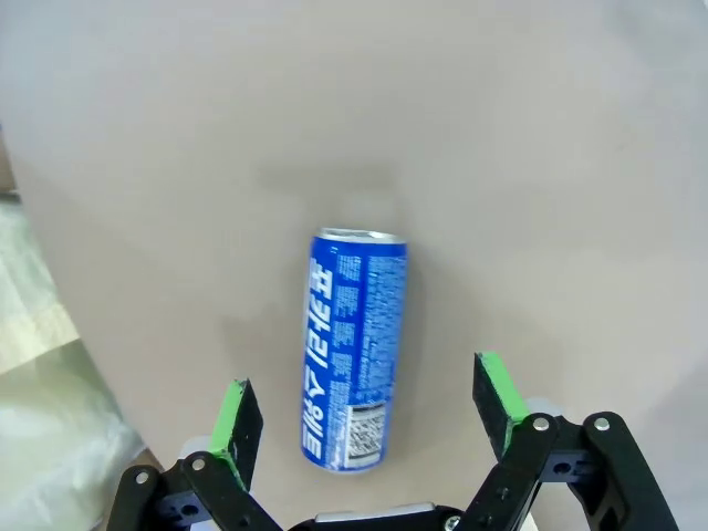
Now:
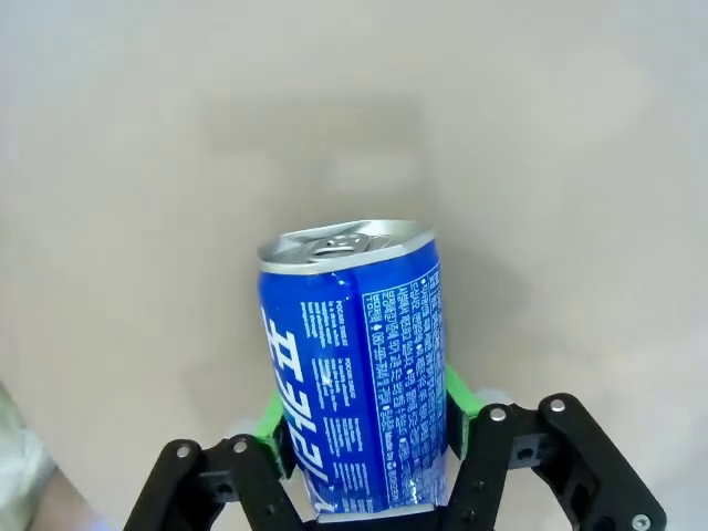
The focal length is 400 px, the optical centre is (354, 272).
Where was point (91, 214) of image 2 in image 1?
[187, 233]
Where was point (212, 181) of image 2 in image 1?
[272, 207]
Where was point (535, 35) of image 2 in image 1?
[465, 92]
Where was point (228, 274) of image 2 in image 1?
[285, 265]
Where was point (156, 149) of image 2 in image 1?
[233, 189]
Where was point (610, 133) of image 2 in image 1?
[525, 147]
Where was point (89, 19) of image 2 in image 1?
[173, 102]
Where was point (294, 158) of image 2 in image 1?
[322, 189]
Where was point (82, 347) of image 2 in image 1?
[176, 330]
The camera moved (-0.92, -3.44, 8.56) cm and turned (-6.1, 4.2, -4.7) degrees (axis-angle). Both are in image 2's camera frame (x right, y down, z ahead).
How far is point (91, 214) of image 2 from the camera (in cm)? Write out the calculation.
In image 1: (187, 233)
Lens distortion: too large to triangulate
Depth by eye ≈ 14.4 cm
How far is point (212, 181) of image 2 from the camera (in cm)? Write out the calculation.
In image 1: (272, 207)
Lens distortion: too large to triangulate
Depth by eye ≈ 14.1 cm
